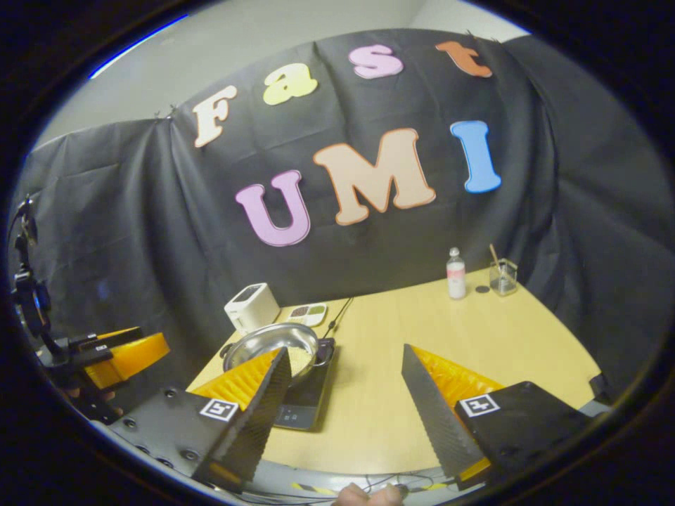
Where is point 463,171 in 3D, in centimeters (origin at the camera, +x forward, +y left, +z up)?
(69.9, -46.5, 34.9)

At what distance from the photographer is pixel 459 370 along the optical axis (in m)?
0.094

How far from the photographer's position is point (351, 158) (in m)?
0.751

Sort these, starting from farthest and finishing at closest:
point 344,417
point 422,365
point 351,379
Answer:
point 351,379, point 344,417, point 422,365

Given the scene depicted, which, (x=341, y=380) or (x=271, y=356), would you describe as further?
(x=341, y=380)

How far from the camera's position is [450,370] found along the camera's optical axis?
3.85 inches

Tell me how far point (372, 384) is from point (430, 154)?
0.846m

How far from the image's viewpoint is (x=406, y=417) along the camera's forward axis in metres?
0.329

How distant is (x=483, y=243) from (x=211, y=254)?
120.6 cm

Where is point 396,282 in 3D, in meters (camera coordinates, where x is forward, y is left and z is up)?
(0.899, -0.245, -0.136)

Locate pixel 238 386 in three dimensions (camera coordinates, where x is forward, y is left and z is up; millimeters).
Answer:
(88, 52, -77)

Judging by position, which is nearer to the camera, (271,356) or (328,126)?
(271,356)

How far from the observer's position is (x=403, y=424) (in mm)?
312

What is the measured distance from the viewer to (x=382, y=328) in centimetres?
68.4

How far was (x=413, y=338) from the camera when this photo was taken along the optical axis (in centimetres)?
58.9

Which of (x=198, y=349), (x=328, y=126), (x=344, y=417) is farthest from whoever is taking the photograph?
(x=198, y=349)

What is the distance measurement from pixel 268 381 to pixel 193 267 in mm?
1042

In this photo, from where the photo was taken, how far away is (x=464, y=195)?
731 millimetres

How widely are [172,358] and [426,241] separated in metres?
1.216

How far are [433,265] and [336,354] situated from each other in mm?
543

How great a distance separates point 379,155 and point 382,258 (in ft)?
1.459

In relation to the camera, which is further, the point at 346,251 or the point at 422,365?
the point at 346,251

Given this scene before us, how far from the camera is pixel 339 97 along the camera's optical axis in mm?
672
